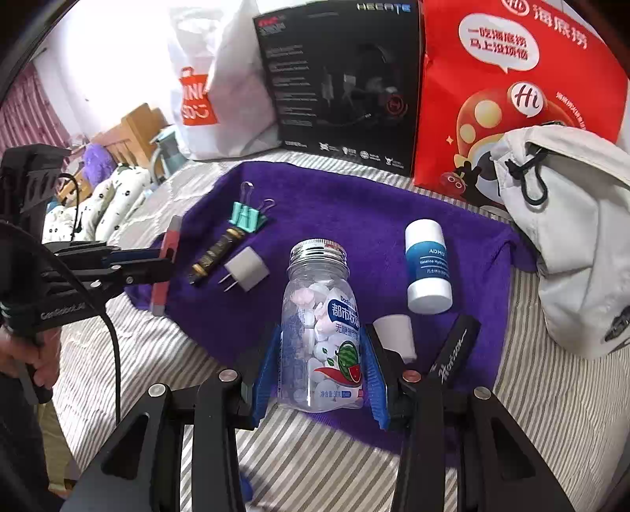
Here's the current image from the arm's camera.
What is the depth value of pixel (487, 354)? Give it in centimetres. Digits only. 13.5
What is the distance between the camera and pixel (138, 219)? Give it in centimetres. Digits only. 34.3
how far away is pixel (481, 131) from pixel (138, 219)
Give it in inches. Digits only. 20.3
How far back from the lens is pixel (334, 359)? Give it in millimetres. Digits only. 95
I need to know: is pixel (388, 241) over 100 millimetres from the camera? Yep.
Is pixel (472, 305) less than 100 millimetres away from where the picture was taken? Nope.
